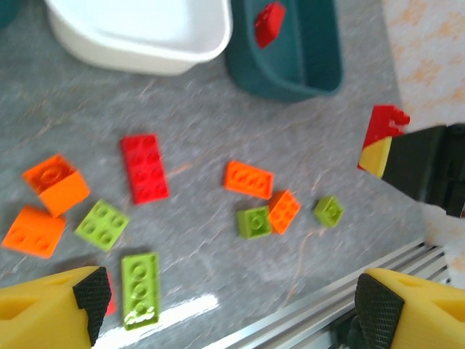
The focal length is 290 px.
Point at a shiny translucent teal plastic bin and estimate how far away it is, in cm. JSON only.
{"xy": [298, 68], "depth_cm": 43.1}
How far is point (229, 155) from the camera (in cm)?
34.4
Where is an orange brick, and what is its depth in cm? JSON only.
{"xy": [34, 234], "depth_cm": 20.6}
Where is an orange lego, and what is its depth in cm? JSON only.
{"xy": [59, 183], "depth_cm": 21.5}
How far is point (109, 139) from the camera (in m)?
0.270
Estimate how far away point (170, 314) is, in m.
0.280
